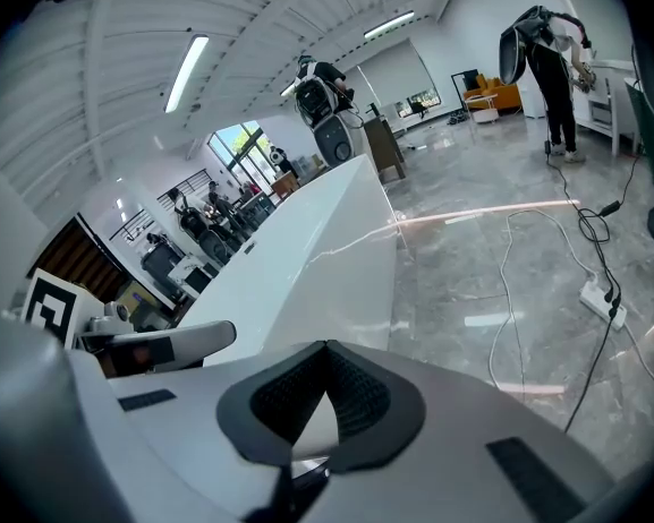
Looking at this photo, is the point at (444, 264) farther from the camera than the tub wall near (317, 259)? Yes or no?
Yes

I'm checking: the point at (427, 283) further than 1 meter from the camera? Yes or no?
No

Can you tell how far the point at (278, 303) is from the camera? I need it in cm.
31.4

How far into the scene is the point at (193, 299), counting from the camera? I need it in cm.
200.7

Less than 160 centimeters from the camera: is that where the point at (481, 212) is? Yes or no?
Yes

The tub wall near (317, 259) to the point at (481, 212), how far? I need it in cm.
111.8

